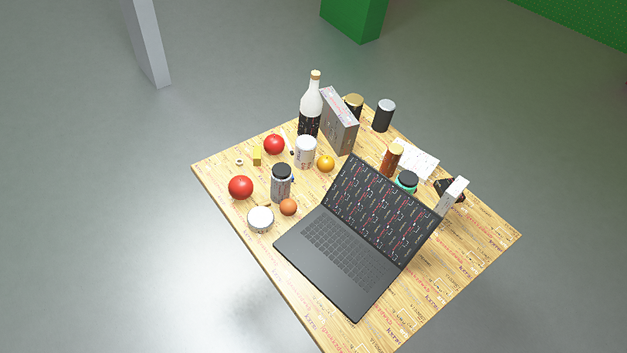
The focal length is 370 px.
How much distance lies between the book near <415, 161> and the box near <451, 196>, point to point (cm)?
29 cm

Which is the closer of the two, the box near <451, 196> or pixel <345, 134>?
The box near <451, 196>

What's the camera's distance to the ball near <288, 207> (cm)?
113 cm

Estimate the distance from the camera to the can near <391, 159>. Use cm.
124 cm

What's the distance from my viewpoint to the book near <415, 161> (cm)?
135 cm

